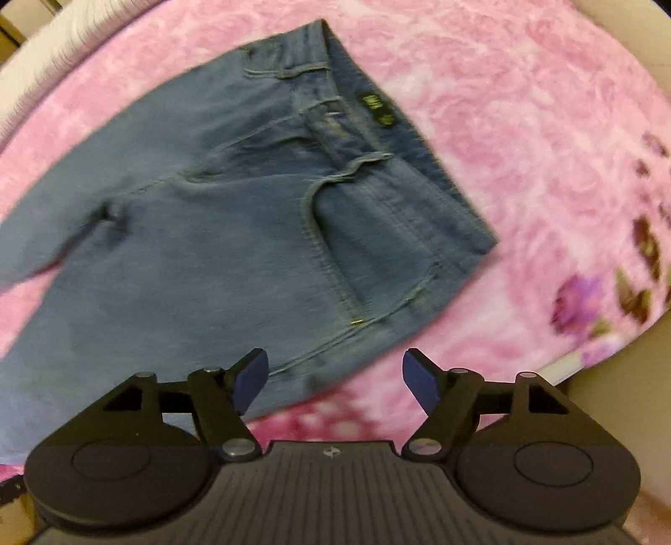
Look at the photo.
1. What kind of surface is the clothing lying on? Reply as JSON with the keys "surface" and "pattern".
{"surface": "fabric cover", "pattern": "floral"}
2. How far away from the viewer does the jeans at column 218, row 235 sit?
22.0 centimeters
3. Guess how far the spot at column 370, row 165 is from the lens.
21.9 centimeters
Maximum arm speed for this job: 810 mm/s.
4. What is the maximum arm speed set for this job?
The maximum arm speed is set to 810 mm/s.
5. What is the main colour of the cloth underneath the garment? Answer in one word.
Pink
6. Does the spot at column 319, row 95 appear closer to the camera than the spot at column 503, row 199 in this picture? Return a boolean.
false
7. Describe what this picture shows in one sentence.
A pair of blue jeans lies on a pink floral fabric, with the two dark jaws of a gripper in front of it at the bottom of the view.
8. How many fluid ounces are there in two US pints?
There are 32 US fluid ounces in two US pints.
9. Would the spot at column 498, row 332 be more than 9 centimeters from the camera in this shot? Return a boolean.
true
